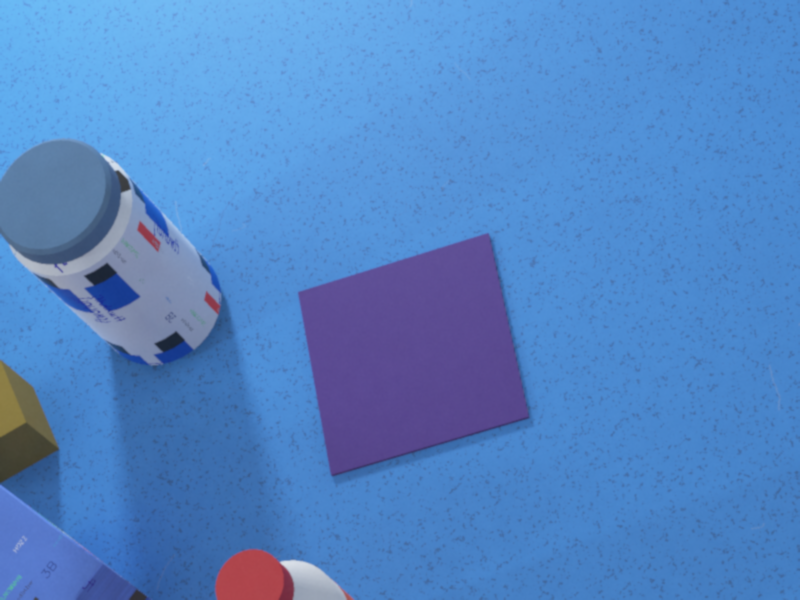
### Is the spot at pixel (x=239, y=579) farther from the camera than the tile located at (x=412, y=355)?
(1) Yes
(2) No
2

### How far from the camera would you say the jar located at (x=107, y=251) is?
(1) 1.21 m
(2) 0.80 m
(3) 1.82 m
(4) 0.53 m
1

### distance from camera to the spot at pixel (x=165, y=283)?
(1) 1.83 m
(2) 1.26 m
2

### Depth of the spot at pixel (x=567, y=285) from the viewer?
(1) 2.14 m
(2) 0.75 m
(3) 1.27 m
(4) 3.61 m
3

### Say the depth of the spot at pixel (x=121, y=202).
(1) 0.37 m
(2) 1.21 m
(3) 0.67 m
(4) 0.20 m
2

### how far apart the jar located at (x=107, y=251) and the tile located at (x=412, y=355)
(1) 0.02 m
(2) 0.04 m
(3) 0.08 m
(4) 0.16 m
4

